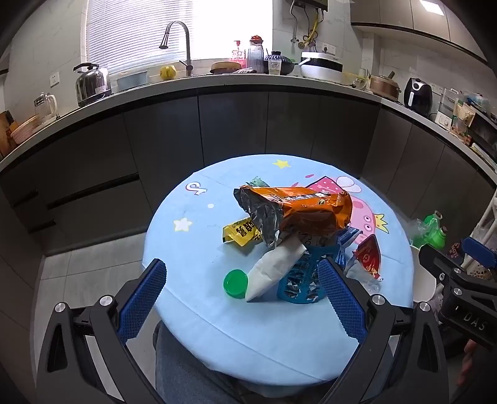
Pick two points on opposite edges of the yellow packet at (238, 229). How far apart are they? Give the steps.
Real size ≈ 4.2 cm
Opposite edges: (236, 221), (244, 245)
Size in pixels = sqrt((244 - 236)^2 + (245 - 221)^2) = 25 px
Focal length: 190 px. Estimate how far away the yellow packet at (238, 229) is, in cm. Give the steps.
Depth = focal length * real size / size in pixels = 190 * 4.2 / 25 = 31.9 cm
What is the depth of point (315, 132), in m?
1.05
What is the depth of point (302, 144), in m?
1.07
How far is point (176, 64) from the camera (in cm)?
93.5
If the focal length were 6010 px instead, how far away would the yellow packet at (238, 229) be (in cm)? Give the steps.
Depth = focal length * real size / size in pixels = 6010 * 4.2 / 25 = 1009.7 cm
